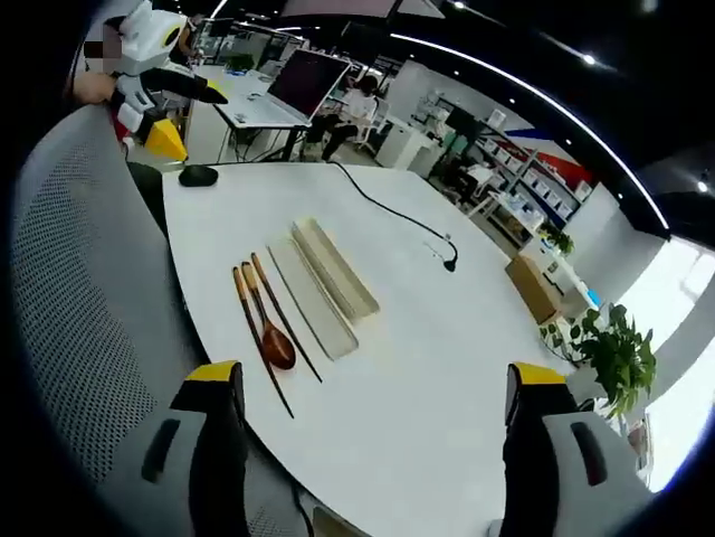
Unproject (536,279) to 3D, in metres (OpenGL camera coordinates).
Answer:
(0.673, -0.063, -0.768)

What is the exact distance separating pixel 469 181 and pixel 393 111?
90.37 inches

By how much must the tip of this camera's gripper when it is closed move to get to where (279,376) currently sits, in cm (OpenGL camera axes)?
(-12.5, -9.0, -13.7)

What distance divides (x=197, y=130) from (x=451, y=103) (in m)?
4.650

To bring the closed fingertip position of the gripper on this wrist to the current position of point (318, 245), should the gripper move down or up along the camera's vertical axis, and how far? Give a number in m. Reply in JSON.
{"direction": "up", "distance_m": 0.090}

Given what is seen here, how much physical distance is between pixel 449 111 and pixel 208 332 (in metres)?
5.325

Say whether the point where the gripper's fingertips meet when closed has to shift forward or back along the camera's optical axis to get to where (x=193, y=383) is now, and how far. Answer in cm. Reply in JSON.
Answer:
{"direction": "back", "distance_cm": 5.5}

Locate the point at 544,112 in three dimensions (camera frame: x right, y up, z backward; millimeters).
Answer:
(3462, 2960, -2917)

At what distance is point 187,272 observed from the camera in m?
0.286

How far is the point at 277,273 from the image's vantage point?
377 mm

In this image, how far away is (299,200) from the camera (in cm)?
55.8

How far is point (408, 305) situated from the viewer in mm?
473

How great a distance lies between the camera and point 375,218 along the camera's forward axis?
672mm

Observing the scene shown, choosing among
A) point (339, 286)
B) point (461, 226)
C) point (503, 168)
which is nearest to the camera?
point (339, 286)

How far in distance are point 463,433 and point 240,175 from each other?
2.463ft

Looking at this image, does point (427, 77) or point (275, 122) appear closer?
point (275, 122)

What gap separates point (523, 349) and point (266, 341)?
0.697 metres

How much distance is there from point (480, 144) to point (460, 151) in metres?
0.482

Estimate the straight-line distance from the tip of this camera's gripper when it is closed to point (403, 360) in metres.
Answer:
0.273

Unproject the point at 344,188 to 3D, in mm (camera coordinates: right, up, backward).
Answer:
(-74, 238, -723)

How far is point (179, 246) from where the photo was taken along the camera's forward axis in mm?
304

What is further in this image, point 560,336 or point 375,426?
point 560,336

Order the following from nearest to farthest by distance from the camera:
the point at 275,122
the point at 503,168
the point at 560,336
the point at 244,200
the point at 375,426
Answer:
the point at 375,426, the point at 244,200, the point at 275,122, the point at 560,336, the point at 503,168

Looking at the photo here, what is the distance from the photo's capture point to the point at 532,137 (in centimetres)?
327.2

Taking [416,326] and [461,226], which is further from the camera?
[461,226]

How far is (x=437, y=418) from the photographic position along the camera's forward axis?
1.031 ft

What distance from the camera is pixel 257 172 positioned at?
0.560 meters
